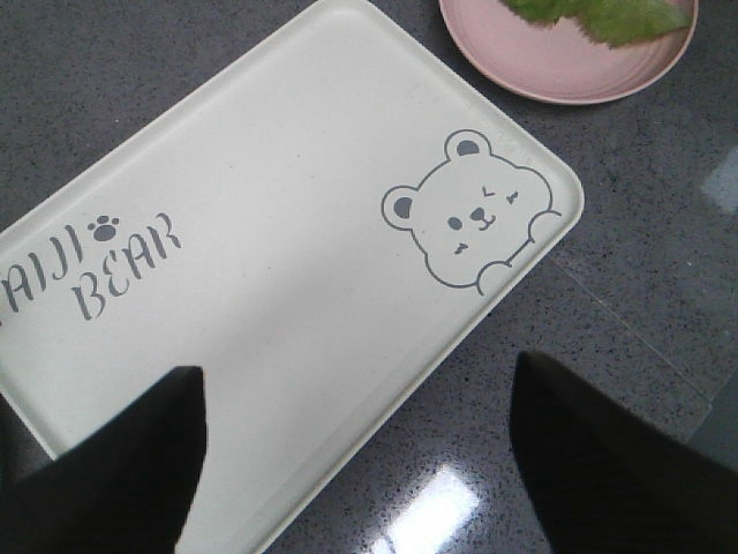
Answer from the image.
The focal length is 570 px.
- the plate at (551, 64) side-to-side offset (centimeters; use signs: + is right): +16.2
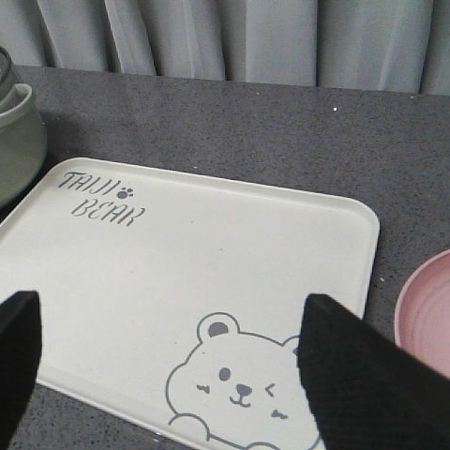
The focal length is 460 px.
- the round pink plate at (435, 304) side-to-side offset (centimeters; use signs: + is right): +20.5
